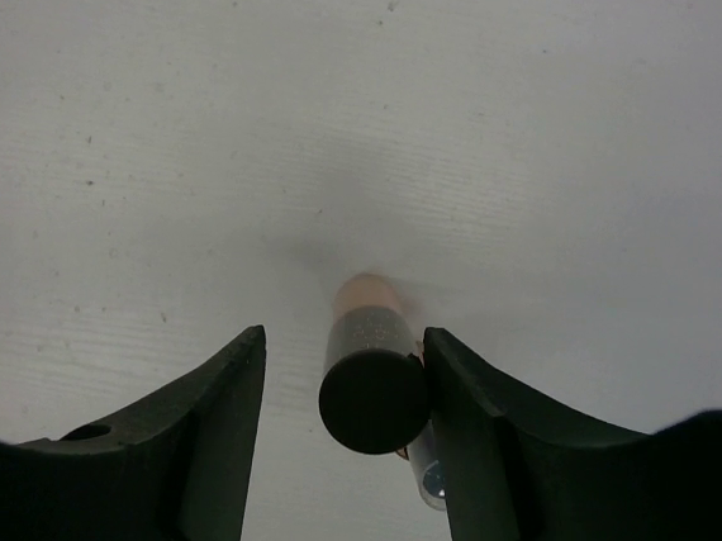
**Question:** Tell which is farther away: the dark-capped tube located at (371, 389) or pixel (8, 172).
(A) pixel (8, 172) (B) the dark-capped tube located at (371, 389)
**Answer:** (A)

**Question:** How much distance separates the camera from pixel (698, 319)?
(A) 166 millimeters (B) 250 millimeters
**Answer:** (B)

**Question:** What's the depth of pixel (523, 270) in this frame?
(A) 106 millimeters (B) 161 millimeters (C) 244 millimeters (D) 70 millimeters
**Answer:** (C)

